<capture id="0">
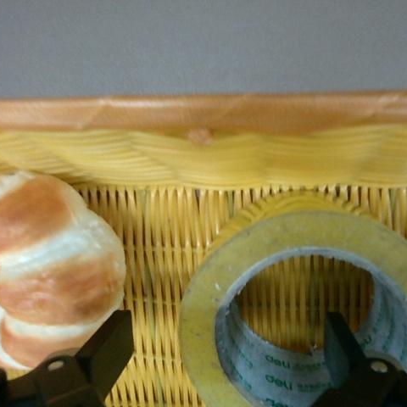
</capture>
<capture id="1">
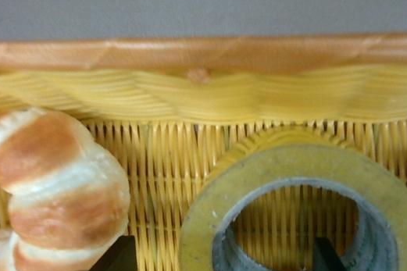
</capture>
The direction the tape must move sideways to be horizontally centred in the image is left.
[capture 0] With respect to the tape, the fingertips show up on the left side of the frame.
